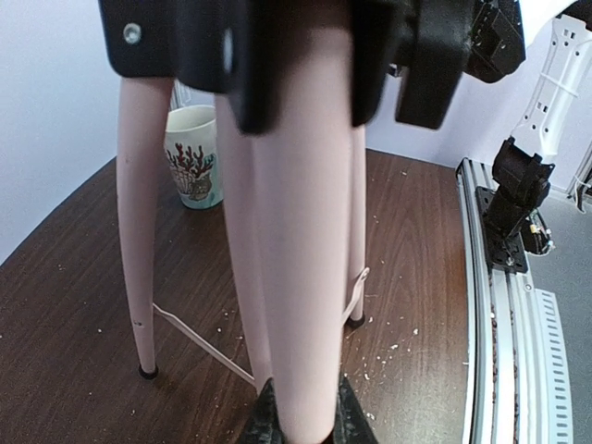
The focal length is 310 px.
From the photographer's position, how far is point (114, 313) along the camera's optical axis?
321 mm

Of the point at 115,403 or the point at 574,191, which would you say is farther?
the point at 574,191

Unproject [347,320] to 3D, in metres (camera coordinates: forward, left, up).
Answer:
(0.331, -0.047, -0.098)

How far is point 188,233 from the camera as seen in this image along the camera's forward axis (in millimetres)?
421

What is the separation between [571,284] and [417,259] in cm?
26.9

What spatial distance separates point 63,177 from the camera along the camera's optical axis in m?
0.470

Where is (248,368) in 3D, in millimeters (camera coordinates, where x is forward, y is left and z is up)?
(287, 56, -137)

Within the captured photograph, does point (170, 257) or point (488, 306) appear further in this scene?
point (170, 257)

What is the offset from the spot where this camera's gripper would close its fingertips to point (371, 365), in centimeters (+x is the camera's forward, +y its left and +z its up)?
(19.7, -6.7, -8.4)

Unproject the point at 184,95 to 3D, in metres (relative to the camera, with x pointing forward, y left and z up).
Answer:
(0.710, 0.310, 0.348)

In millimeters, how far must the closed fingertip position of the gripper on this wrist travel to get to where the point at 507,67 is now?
228

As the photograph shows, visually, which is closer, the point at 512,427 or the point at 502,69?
the point at 502,69

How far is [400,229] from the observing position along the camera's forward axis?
0.436m

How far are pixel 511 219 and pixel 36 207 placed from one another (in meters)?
0.801

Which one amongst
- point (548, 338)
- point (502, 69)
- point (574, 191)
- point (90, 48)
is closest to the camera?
point (502, 69)

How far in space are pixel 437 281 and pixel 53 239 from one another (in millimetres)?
592

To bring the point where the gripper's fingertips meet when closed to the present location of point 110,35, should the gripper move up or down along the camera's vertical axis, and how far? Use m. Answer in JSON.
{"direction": "up", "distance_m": 0.096}

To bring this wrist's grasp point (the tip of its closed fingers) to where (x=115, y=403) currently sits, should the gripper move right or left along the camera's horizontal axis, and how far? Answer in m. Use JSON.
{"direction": "left", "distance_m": 0.194}

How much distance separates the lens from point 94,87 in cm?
48.5

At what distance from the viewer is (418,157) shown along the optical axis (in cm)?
61.7

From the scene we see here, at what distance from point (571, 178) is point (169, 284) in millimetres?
800

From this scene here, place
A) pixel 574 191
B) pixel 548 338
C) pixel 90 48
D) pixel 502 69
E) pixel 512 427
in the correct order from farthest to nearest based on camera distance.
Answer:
pixel 574 191, pixel 90 48, pixel 548 338, pixel 512 427, pixel 502 69

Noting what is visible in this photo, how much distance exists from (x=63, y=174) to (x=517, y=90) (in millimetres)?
896

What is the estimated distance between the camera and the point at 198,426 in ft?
0.784

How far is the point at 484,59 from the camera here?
0.164 meters

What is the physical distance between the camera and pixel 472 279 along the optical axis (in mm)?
370

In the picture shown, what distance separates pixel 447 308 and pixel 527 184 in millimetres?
203
